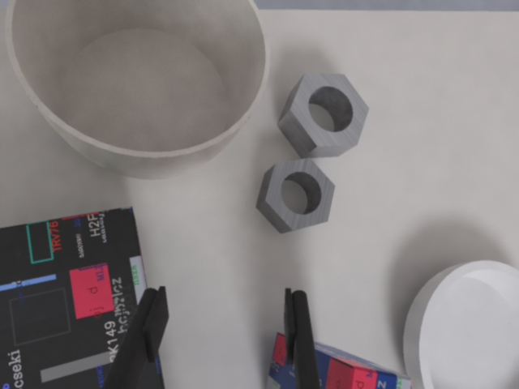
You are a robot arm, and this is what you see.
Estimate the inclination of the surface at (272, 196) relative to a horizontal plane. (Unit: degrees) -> 0°
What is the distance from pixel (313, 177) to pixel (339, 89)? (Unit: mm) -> 49 mm
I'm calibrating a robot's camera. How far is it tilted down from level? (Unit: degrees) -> 70°
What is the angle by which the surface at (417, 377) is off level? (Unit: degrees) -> 86°
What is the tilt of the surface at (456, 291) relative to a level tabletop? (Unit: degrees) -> 0°
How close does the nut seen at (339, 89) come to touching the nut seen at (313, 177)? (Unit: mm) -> 5 mm
